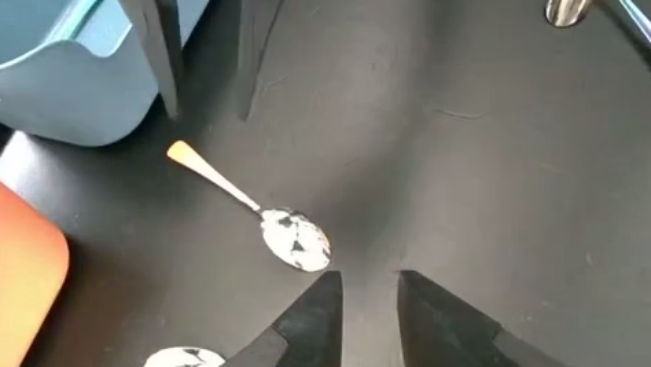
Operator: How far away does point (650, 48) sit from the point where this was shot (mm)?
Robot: 344
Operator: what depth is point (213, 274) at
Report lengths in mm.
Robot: 317
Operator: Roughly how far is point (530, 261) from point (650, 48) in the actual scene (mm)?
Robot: 202
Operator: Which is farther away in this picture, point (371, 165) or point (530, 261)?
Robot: point (371, 165)
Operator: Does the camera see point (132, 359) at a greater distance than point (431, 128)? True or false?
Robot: False
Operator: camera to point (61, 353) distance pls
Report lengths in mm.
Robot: 308
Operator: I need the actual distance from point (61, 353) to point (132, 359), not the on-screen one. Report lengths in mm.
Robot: 57
